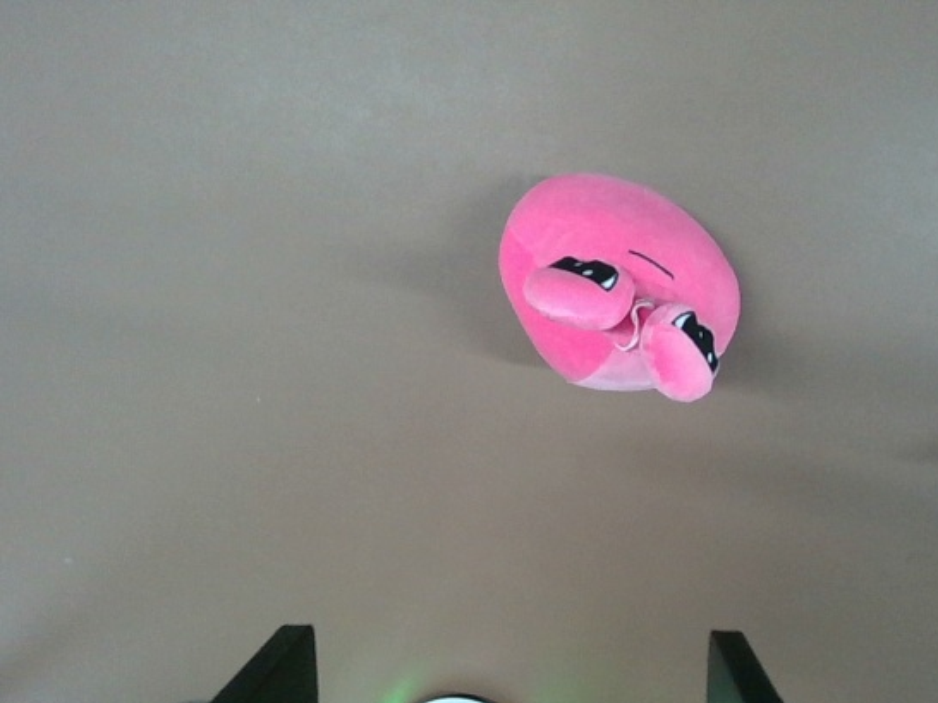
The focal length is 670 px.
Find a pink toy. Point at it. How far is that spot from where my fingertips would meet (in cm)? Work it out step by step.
Where the fingertips would meet: at (512, 671), depth ≈ 16.4 cm
Pink toy: at (621, 287), depth ≈ 37.7 cm
Forward = object depth - fingertip depth = 37.7 - 16.4 = 21.3 cm
Right of the fingertips ≈ 4.8 cm
Down from the fingertips ≈ -13.7 cm
Total distance = sqrt(forward^2 + right^2 + down^2) = sqrt(21.3^2 + 4.8^2 + (-13.7)^2) = 25.8 cm
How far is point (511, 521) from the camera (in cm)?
63.1
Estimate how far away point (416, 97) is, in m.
0.53
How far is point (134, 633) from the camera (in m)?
0.70
